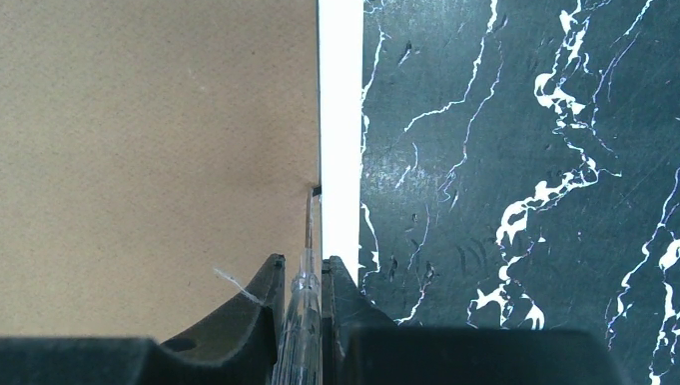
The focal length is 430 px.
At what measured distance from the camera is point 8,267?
20.6cm

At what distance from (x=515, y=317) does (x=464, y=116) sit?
0.442 ft

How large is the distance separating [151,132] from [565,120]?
20.2 cm

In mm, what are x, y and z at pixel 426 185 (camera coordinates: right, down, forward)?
(46, -3, 232)

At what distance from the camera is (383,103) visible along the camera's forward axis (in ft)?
0.70

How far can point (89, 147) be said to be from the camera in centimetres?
19.0

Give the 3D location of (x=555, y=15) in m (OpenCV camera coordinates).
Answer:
(0.100, -0.082, 0.207)

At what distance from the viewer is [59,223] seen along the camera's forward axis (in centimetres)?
20.1

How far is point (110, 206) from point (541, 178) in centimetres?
22.1

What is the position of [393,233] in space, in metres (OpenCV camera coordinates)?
(0.030, 0.023, 0.240)

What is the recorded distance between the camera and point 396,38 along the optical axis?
20.4cm

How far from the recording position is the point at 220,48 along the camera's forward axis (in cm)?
18.1

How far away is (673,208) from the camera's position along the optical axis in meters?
0.25

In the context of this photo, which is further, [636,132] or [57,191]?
[636,132]

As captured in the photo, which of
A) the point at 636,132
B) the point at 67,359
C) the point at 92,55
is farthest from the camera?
the point at 636,132

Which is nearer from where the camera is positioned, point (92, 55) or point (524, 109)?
point (92, 55)

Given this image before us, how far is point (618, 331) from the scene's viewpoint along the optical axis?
11.09 inches

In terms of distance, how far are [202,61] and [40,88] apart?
0.07m

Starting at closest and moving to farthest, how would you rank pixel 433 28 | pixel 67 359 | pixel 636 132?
pixel 67 359
pixel 433 28
pixel 636 132

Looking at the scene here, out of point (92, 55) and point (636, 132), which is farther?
point (636, 132)

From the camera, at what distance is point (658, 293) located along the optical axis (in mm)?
273

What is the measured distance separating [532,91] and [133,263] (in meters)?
0.22

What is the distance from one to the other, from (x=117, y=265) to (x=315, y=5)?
0.15 meters
